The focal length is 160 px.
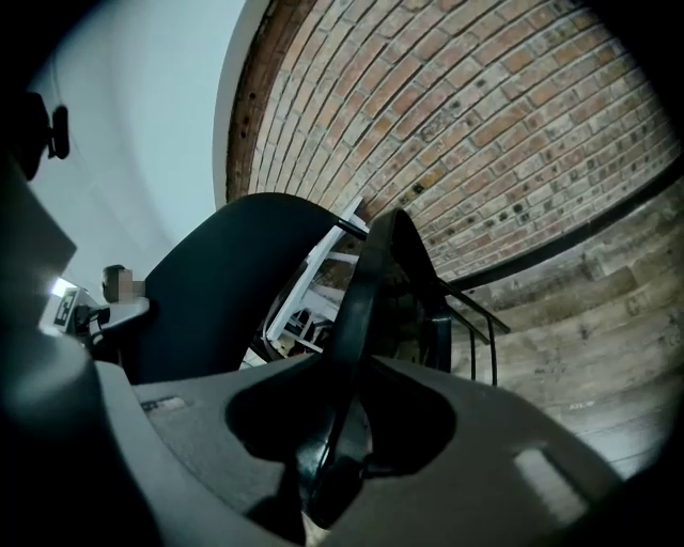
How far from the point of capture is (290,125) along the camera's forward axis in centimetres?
47.6

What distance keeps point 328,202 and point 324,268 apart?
1.684 feet

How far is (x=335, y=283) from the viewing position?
3.982 ft

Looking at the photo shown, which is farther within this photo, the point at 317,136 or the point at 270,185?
the point at 270,185

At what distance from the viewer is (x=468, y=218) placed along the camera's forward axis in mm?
520

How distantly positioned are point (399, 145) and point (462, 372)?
90.6 cm

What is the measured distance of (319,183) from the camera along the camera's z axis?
2.113 feet

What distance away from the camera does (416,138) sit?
0.398 m

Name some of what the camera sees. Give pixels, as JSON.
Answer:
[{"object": "seat", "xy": [227, 283]}]

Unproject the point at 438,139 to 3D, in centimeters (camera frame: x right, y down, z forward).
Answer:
(28.4, -40.8, 37.3)

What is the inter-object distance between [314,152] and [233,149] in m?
0.484

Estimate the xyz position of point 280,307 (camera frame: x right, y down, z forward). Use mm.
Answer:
(-179, 96, 417)

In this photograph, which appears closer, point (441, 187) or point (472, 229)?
point (441, 187)

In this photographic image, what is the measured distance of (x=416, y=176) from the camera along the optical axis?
492 mm

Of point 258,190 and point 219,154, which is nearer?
point 219,154

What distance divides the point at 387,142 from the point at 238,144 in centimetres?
70.4

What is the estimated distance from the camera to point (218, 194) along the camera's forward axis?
74.8 centimetres

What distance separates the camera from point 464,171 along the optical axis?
0.410 meters
